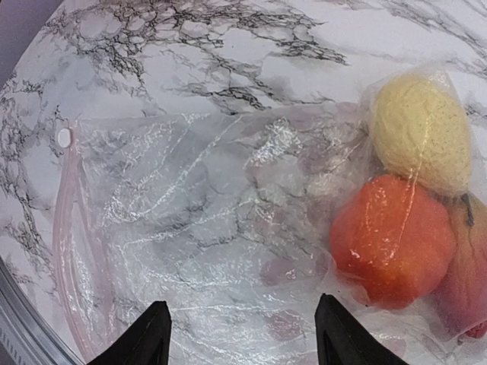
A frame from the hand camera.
Q: Thinking about the cream-yellow fruit at (418, 132), would the bag at (198, 212) need to go farther away from the camera or closer to the camera to end up in the same spot?
A. farther B. closer
A: B
Q: When the bag at (198, 212) is moved to the cream-yellow fruit at (418, 132), does it go right or left in the photo?
A. left B. right
A: B
Q: camera-relative depth of the bag at (198, 212) versus the orange-red fruit at (393, 239): closer or farther?
A. closer B. farther
A: B
Q: For the orange-red fruit at (393, 239), the stationary target, which direction must the bag at (198, 212) be moved horizontally in the image?
A. left B. right
A: B
Q: Picture-wise, does getting the orange-red fruit at (393, 239) to the cream-yellow fruit at (418, 132) require moving it down or up?
A. down B. up
A: B
